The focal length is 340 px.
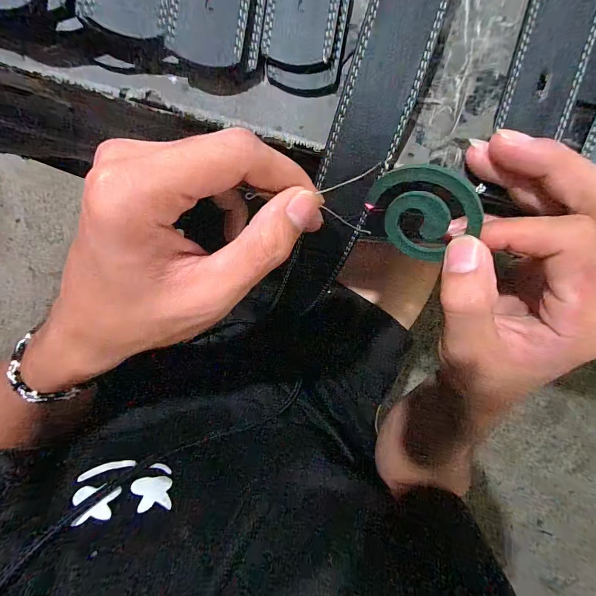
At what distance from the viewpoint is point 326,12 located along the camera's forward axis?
153 mm

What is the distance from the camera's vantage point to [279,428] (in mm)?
372

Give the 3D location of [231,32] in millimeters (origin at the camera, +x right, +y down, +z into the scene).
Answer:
(-29, -117, 148)

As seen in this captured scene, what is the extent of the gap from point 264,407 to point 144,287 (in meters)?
0.271

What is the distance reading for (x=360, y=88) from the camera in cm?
15.2

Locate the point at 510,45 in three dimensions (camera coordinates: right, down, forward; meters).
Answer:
(0.102, -0.121, 0.161)

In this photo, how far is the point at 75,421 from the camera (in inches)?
10.38

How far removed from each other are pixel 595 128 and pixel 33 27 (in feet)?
0.841

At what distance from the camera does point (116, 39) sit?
0.485ft

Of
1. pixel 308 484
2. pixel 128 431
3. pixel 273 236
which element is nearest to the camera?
pixel 273 236

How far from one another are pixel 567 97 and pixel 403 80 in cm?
8.0

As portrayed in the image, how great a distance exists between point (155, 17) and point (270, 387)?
1.061ft

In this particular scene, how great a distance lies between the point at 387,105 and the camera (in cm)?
15.4

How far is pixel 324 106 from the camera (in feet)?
0.534

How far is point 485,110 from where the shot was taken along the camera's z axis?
0.165 m

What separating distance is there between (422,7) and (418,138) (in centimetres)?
5.1

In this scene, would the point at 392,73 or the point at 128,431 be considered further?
the point at 128,431

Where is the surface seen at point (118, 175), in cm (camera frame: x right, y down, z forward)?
(-5.8, -4.0, 10.9)

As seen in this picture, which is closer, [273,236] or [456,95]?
[273,236]

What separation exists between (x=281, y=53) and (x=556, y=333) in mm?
177

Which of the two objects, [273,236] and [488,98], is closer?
[273,236]

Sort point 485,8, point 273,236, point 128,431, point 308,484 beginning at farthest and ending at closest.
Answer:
point 308,484, point 128,431, point 485,8, point 273,236

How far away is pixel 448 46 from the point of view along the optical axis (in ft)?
0.531
